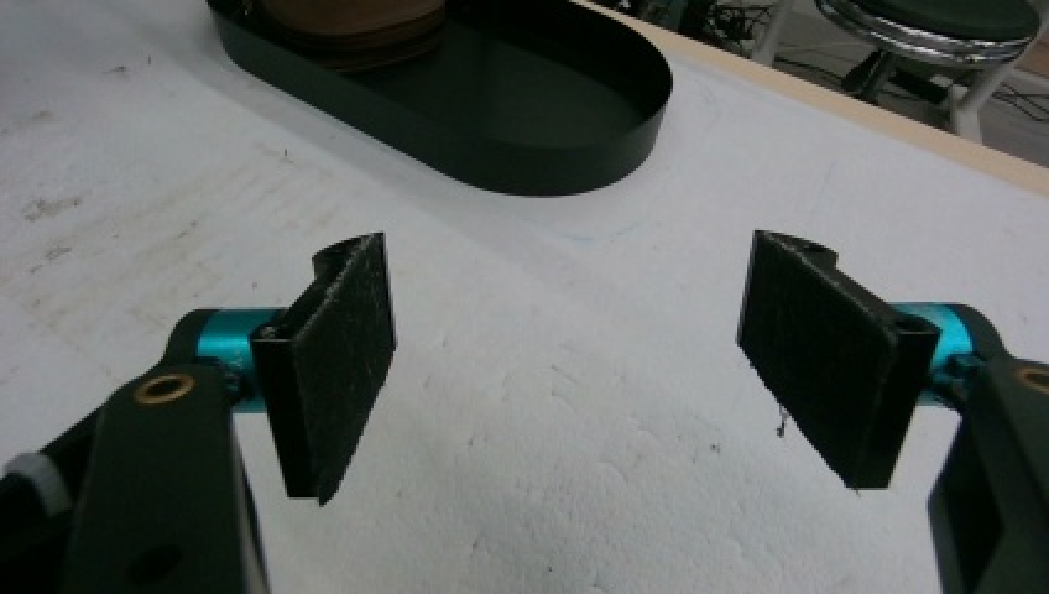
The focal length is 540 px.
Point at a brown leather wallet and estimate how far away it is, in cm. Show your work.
Pixel: (355, 33)
Opposite edges: (278, 35), (439, 35)
Span in pixels = 439 - 278 = 161 px
Real span ≈ 9.7 cm
Depth = focal length × real span / span in pixels = 540 × 9.7 / 161 = 32.5 cm
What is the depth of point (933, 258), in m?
0.261
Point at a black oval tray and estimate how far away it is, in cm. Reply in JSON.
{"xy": [523, 107], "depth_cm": 31.4}
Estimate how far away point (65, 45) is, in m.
0.315
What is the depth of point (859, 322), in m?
0.078
